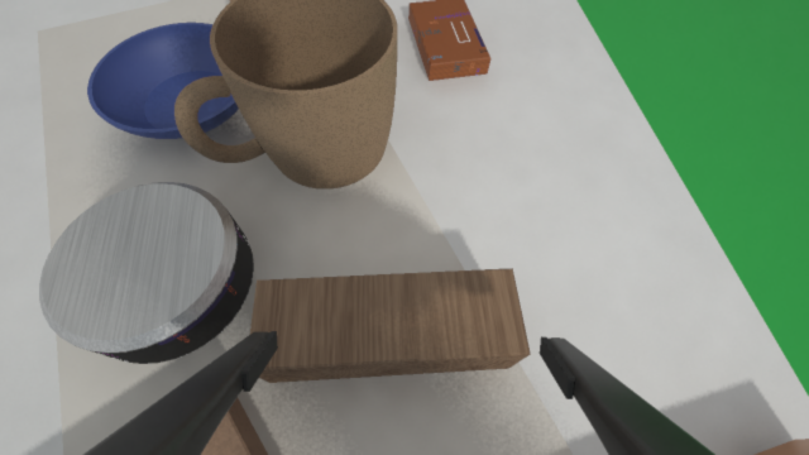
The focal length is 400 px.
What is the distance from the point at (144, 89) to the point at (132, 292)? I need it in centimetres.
16.8 cm
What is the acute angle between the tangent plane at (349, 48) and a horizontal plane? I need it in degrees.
86 deg
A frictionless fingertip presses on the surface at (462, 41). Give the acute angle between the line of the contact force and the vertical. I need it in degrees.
0 deg
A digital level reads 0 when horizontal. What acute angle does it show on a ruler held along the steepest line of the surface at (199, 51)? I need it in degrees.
48 deg
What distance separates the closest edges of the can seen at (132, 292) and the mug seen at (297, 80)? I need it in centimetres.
1.8 cm
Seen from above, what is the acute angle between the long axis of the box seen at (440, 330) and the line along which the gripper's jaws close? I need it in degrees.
5 deg
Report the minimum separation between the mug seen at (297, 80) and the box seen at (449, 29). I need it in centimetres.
5.0 cm
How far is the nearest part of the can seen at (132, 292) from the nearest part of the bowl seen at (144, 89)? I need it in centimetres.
3.9 cm
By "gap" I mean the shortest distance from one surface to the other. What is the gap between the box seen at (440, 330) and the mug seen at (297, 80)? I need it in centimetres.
6.6 cm
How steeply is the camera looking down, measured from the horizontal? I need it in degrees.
61 deg
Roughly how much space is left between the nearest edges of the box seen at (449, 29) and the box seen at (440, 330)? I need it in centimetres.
16.4 cm
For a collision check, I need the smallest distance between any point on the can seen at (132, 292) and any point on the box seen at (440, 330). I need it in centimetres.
1.5 cm
